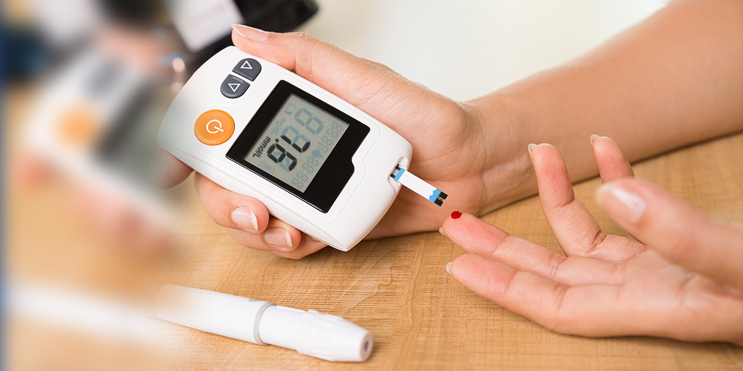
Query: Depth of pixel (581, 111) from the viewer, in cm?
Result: I'd estimate 37.4 centimeters.
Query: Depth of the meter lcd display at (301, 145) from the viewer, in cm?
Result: I'd estimate 32.6 centimeters.
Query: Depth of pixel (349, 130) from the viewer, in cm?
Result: I'd estimate 32.9 centimeters.
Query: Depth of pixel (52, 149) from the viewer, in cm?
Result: I'd estimate 18.1 centimeters.
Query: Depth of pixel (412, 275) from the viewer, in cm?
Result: I'd estimate 31.9 centimeters.
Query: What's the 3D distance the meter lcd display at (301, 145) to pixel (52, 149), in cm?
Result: Around 15.1 centimeters, point to point.
